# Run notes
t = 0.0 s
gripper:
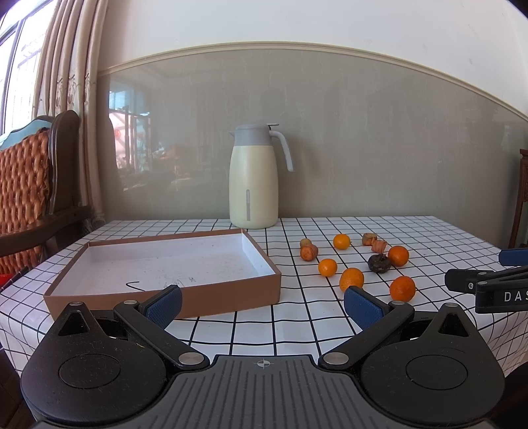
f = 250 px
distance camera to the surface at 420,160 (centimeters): 72.4
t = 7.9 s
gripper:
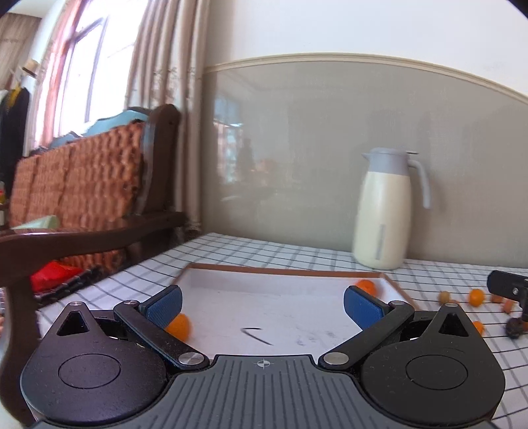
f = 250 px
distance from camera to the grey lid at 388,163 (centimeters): 47.3
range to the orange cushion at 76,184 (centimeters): 71.3
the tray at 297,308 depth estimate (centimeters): 35.2
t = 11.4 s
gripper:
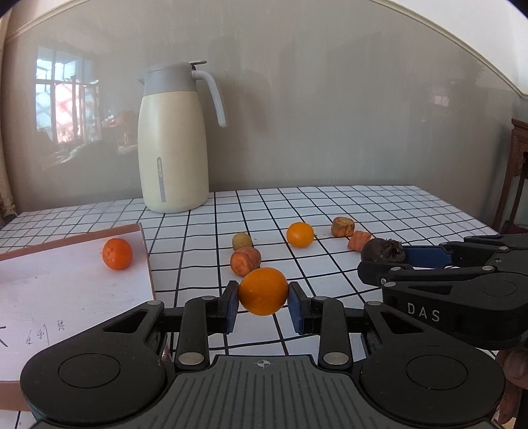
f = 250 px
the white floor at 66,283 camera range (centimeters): 22.4
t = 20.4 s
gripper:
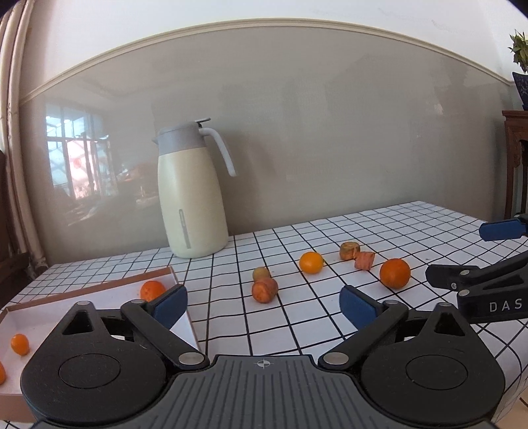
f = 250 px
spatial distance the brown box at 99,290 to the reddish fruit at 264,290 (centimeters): 24.4
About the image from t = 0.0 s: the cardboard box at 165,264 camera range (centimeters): 42.7
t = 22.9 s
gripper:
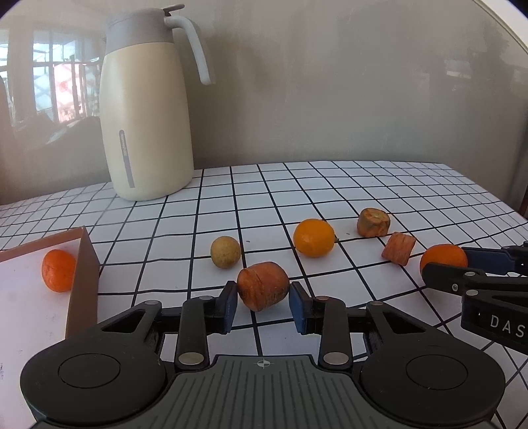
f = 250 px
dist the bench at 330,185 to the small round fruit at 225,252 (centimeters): 21.6
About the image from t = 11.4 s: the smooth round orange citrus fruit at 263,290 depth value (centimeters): 13.7
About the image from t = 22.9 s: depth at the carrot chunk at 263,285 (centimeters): 14.1
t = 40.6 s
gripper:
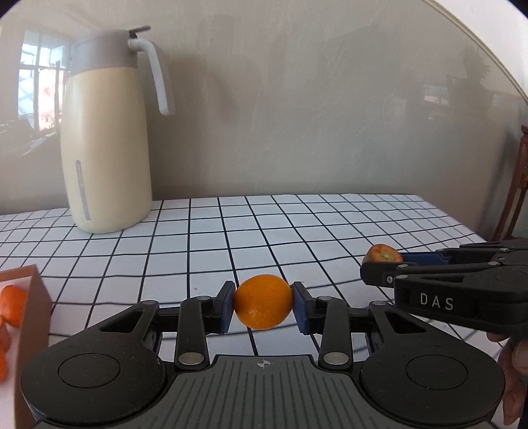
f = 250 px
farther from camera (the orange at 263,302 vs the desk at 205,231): desk
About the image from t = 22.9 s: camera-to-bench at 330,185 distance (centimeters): 34.9
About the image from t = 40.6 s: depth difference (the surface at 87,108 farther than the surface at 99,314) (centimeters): 3.9
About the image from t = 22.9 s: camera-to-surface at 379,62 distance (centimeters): 37.3
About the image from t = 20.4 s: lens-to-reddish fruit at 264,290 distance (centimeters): 30.1
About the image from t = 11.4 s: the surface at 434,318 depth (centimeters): 8.7
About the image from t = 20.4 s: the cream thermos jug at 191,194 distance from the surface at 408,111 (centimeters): 67.2
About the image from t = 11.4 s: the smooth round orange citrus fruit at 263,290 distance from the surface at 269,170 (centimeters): 46.1
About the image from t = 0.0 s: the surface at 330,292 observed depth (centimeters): 34.7
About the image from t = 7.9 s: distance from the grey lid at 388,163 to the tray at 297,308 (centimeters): 36.0
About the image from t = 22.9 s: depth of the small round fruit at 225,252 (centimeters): 19.4
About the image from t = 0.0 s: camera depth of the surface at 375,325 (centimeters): 7.6
